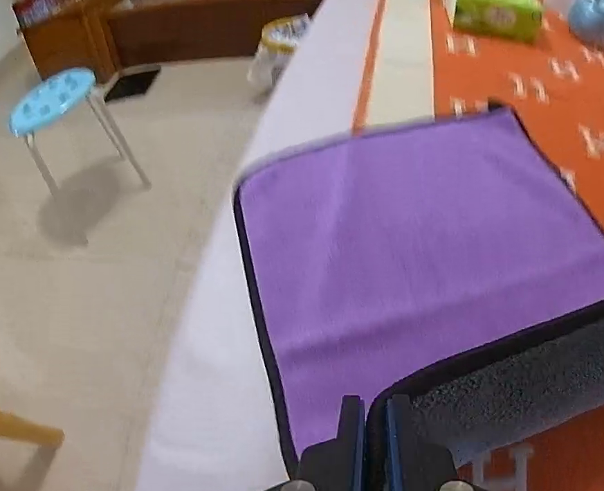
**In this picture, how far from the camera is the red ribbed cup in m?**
I don't see the red ribbed cup anywhere in the frame.

**The green tissue box vs pixel column 20, row 478: is the first one farther from the camera? Yes or no?**
No

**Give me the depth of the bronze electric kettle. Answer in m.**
I can't tell, because I don't see any bronze electric kettle.

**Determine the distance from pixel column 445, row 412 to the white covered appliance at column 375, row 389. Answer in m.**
No white covered appliance in view, so I can't say.

